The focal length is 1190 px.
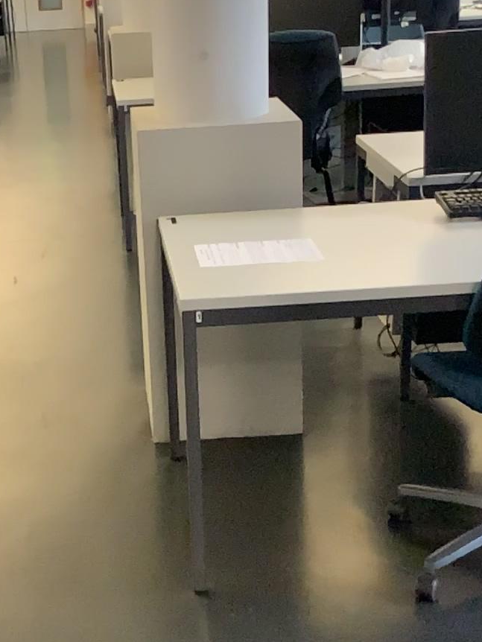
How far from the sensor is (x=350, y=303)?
102 inches

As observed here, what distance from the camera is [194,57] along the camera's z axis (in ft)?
11.2

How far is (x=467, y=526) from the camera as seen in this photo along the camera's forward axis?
3.02 m

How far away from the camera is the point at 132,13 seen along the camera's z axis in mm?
3431

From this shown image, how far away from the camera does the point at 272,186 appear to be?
3474 mm

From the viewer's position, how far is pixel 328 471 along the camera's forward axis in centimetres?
343

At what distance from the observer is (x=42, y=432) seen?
147 inches

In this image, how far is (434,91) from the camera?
10.6 ft

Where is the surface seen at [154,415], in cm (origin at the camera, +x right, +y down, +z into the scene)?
(-27, 29, 366)

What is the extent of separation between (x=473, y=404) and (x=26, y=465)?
1.39 m

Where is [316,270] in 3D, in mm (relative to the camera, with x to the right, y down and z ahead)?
(173, -115, 2761)

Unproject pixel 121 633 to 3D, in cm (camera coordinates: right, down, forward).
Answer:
(-27, 70, 264)

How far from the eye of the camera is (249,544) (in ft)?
9.93
